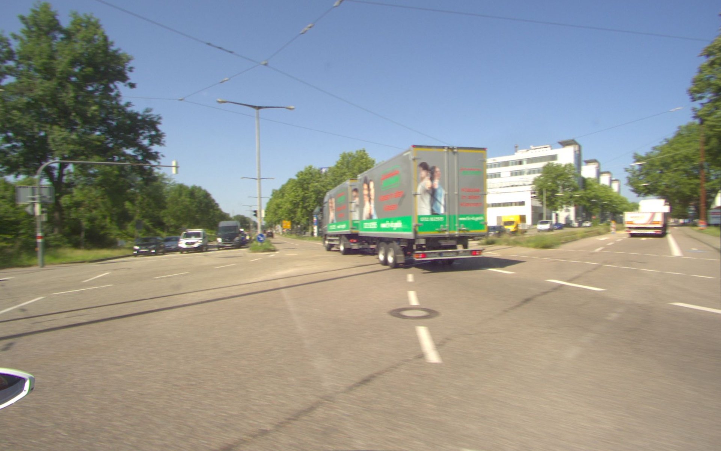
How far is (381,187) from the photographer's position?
529 inches

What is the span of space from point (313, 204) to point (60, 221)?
35.6 m

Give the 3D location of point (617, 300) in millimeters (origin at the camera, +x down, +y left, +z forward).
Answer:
(1267, -4948, 7124)

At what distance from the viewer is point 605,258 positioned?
15.0m

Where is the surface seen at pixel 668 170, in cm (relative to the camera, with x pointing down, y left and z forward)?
(-1262, -6479, 7766)

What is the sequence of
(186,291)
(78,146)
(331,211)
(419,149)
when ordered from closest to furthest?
(186,291) < (419,149) < (331,211) < (78,146)

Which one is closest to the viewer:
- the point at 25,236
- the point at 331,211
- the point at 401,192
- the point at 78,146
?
the point at 401,192

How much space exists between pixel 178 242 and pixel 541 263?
32.7 meters

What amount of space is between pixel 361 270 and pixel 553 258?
28.6ft

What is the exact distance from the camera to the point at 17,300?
27.6 ft

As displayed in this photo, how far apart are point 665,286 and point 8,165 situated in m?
44.9

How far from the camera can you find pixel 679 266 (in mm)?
12097

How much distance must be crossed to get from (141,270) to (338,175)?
5529cm

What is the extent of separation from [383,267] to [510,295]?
6067 mm

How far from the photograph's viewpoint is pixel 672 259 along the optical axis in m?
14.1

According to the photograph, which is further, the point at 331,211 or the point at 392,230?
the point at 331,211

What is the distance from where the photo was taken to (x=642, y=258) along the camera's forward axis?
48.3 ft

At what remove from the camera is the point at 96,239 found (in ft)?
130

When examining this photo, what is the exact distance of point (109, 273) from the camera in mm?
13983

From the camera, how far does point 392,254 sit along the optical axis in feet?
42.8

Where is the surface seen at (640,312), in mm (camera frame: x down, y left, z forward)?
(1284, -4635, 6114)

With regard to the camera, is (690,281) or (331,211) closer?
(690,281)

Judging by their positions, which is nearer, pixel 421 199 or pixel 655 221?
pixel 421 199
